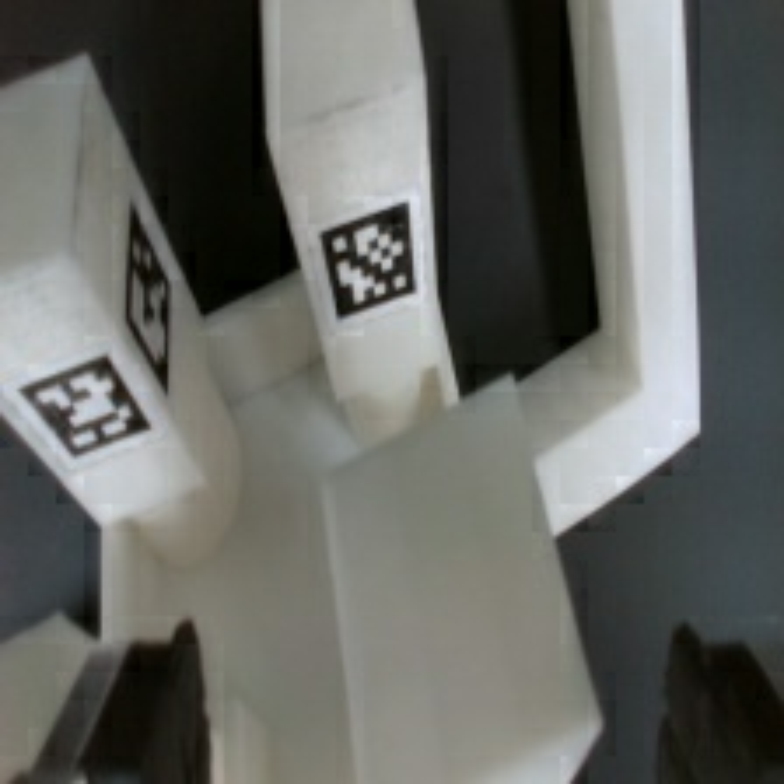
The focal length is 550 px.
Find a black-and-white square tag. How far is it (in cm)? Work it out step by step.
Pixel: (372, 257)
Endpoints: (332, 274), (412, 248)
Apparent size = sqrt((412 - 332)**2 + (274 - 248)**2) = 84 px
Actual size ~ 1.9 cm
Depth = focal length * actual size / apparent size = 550 * 1.9 / 84 = 12.4 cm
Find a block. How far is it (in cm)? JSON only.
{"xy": [348, 92], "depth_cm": 10.4}
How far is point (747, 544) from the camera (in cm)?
25.0
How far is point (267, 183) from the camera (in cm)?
17.5
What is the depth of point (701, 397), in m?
0.225
